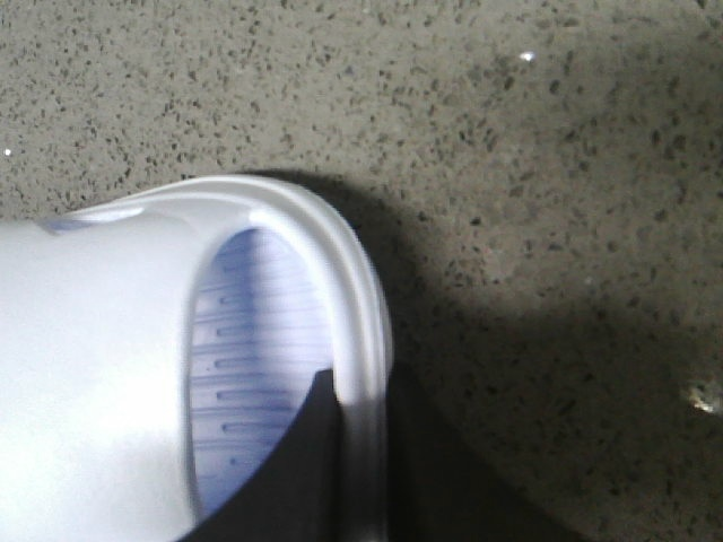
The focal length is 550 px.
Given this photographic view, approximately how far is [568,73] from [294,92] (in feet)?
0.240

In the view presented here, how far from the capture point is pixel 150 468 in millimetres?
131

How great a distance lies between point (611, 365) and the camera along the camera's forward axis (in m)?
0.120

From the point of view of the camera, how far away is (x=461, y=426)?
13.2 centimetres

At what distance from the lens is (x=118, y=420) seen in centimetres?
13.6

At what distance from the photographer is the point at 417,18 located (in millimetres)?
144

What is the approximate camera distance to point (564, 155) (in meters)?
0.127

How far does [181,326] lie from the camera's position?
13.4cm

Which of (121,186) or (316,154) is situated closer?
(316,154)

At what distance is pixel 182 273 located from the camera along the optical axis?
0.449 ft

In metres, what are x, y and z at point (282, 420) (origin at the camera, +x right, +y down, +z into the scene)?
(-0.021, 0.041, 0.141)

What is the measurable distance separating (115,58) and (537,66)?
0.448 feet

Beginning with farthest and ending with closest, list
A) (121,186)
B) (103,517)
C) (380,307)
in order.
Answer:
(121,186)
(103,517)
(380,307)

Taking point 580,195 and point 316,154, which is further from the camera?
point 316,154

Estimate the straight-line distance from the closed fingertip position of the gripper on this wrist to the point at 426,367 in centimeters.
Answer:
2.5

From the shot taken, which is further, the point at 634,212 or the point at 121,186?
the point at 121,186

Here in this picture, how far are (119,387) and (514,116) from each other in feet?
0.383

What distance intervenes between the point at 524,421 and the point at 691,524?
0.037 meters

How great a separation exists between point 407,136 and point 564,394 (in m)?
0.073

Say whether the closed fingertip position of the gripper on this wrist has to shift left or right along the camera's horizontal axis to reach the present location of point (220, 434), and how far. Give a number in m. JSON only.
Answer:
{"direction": "left", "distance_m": 0.038}

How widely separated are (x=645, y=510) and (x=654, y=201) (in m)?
0.064

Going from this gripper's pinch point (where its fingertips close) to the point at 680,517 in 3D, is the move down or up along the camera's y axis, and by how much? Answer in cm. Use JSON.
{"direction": "down", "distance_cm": 2.0}

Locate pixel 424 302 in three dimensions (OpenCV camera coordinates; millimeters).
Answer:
(15, 11, 138)

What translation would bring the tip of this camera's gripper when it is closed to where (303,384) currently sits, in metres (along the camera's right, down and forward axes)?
(-0.016, 0.000, 0.022)

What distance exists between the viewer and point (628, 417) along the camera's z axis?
118mm

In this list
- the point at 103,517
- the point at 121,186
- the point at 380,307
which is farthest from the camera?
the point at 121,186

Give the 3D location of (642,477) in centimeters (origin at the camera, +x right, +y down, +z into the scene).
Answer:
(5.8, 4.5, 11.6)
